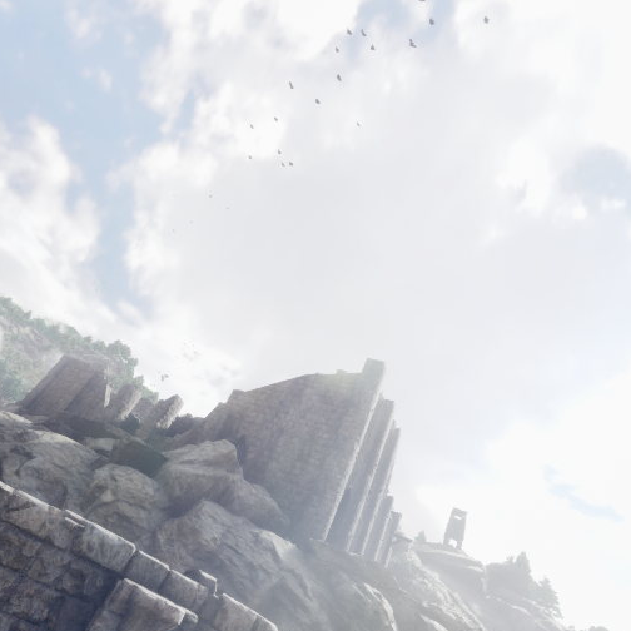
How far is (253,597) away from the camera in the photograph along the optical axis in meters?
13.8

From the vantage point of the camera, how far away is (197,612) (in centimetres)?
567

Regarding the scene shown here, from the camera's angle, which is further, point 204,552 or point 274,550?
point 274,550

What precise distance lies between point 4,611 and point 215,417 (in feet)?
78.8

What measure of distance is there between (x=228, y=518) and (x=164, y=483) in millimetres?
3820

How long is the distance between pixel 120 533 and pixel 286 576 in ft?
22.1

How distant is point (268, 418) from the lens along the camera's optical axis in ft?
89.6

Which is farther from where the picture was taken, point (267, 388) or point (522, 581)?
point (522, 581)

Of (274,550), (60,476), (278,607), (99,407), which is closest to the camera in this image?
(278,607)

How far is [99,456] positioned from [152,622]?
2002 centimetres

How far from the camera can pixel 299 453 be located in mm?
24876

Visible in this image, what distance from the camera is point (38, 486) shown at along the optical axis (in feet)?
55.4

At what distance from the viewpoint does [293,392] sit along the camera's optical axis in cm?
2829

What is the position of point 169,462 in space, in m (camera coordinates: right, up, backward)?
(-7.89, -8.10, -20.60)

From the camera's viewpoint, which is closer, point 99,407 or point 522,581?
point 99,407

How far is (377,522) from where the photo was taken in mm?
33112

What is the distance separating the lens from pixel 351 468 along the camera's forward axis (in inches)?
953

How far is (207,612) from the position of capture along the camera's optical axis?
5.74 metres

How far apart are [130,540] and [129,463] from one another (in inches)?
212

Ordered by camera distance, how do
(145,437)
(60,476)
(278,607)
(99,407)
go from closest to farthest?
(278,607)
(60,476)
(145,437)
(99,407)

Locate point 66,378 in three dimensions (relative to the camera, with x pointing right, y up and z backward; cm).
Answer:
(-2314, -621, -3556)

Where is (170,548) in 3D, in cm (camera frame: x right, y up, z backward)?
(-551, -897, -1429)

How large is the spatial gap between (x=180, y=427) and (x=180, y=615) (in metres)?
32.1
